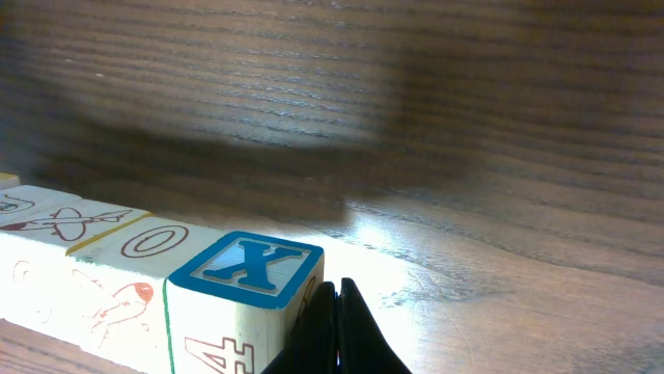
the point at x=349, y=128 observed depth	12 cm
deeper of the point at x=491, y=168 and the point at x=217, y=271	the point at x=491, y=168
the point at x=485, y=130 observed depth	11 cm
